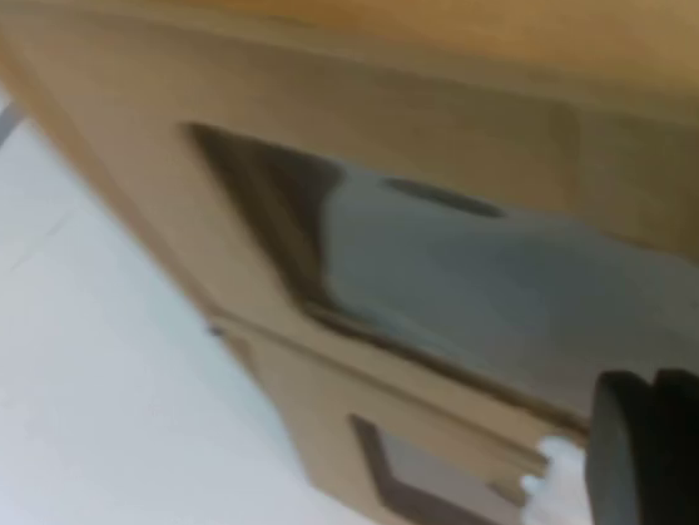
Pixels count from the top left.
The spot at (93, 348) is how far from the spot at (217, 513)?
A) 563mm B) 58mm C) 123mm D) 263mm
Answer: C) 123mm
depth check: the spot at (25, 258) vs the spot at (673, 422), which is farther
A) the spot at (673, 422) B) the spot at (25, 258)
Answer: B) the spot at (25, 258)
What's the distance between the spot at (93, 327) and the spot at (64, 331)?
A) 96mm B) 30mm C) 54mm D) 17mm
Answer: D) 17mm
Please identify which of the spot at (189, 501) and the spot at (93, 327) is nearest the camera.
A) the spot at (189, 501) B) the spot at (93, 327)
Answer: A) the spot at (189, 501)
What's the camera's distance to the spot at (64, 331)?
A) 758mm B) 256mm C) 149mm D) 440mm
Answer: D) 440mm
The spot at (93, 348) — depth?
A) 838mm B) 432mm
Answer: B) 432mm
